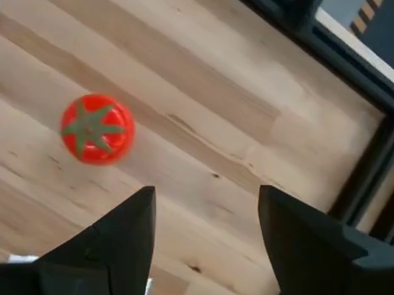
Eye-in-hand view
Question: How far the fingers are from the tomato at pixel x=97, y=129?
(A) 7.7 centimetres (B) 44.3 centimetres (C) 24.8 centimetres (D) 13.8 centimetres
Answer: D

